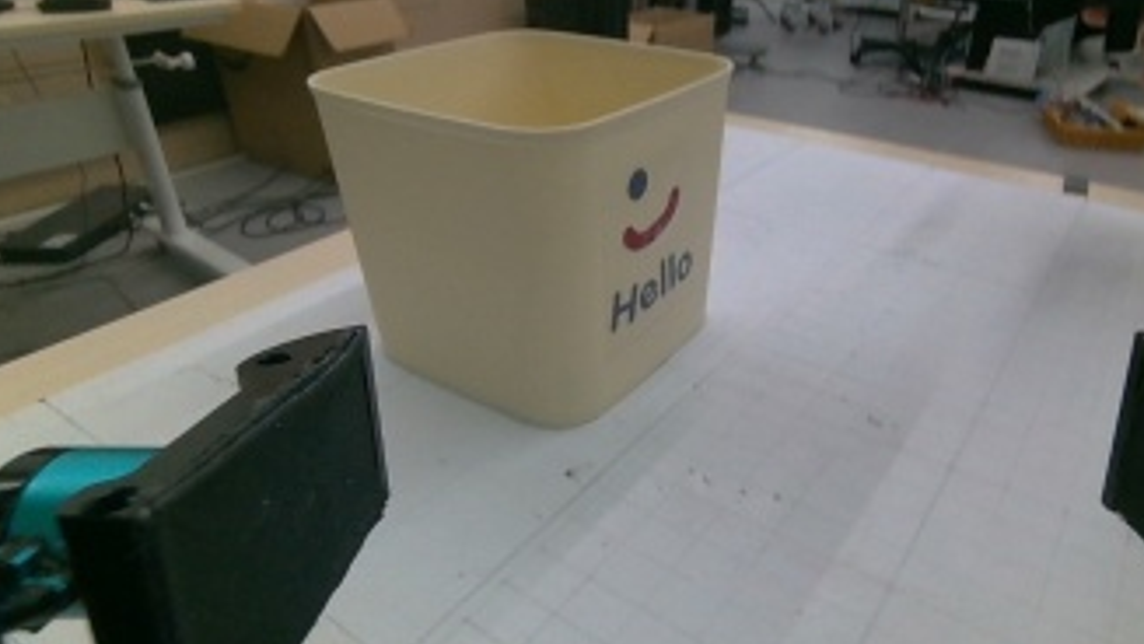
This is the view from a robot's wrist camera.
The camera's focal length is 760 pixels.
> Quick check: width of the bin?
0.178m
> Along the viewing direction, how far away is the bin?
0.296m
